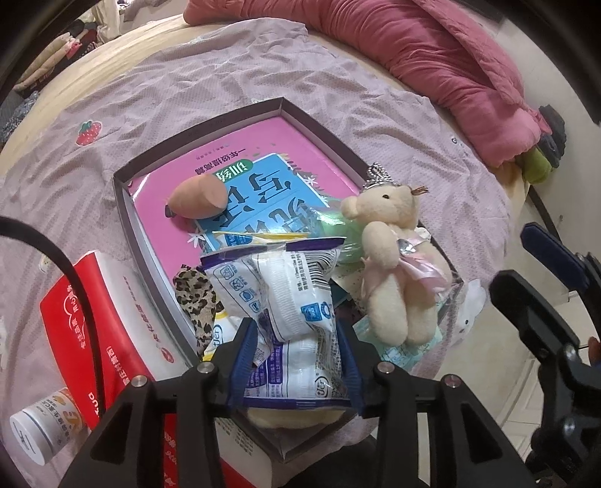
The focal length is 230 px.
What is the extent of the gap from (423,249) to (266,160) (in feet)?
0.62

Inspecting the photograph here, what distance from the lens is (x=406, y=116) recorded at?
28.9 centimetres

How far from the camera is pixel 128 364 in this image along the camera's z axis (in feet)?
0.28

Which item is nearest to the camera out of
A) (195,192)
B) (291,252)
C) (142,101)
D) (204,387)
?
(204,387)

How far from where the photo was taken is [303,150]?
0.25 meters

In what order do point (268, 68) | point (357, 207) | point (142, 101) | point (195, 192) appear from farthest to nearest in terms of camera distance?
point (268, 68)
point (142, 101)
point (195, 192)
point (357, 207)

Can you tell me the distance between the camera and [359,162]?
21.9cm

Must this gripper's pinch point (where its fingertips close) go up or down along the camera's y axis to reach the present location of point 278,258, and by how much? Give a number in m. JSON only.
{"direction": "up", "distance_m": 0.036}

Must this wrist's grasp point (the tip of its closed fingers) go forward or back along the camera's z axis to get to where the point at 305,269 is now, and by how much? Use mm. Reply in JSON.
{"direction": "back", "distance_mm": 24}

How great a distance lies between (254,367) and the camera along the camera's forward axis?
0.343 ft

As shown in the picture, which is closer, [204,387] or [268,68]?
[204,387]

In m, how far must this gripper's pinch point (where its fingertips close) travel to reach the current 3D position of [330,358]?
0.04

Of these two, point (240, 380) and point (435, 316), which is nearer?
point (240, 380)

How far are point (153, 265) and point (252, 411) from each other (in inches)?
5.73

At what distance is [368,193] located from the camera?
5.37 inches

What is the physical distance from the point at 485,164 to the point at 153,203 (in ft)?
1.86

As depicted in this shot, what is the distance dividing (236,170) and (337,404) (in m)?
0.23

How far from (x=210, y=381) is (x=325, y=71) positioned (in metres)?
0.44

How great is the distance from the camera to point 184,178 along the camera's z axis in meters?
0.21

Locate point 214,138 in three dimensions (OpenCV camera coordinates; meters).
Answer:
(-0.099, -0.146, 0.232)

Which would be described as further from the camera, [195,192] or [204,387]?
[195,192]

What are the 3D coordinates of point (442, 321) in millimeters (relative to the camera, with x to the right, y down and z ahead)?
(154, 64, 205)

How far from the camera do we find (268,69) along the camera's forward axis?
0.30 metres

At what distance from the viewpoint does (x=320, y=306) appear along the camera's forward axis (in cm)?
10.0

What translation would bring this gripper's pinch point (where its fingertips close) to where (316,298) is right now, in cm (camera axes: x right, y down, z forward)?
(0.8, -1.9, -2.9)

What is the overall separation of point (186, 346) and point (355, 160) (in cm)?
23.3

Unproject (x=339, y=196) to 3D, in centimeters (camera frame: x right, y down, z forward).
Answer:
(4.3, -6.8, 23.1)
